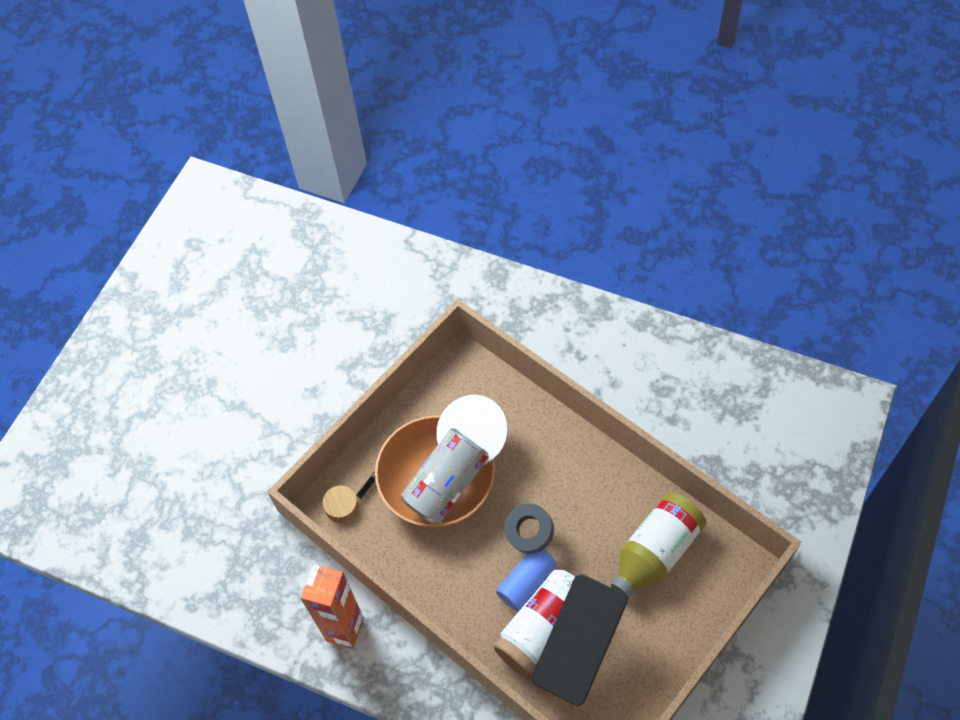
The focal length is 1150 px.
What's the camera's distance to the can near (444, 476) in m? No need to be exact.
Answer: 1.5 m
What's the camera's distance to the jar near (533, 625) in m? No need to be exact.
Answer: 1.5 m
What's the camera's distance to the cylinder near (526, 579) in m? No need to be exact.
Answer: 1.5 m
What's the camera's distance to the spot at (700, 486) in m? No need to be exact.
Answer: 1.6 m
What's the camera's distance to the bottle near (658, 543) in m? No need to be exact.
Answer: 1.5 m
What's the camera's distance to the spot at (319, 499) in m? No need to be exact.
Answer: 1.7 m
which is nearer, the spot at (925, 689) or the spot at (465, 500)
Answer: the spot at (465, 500)
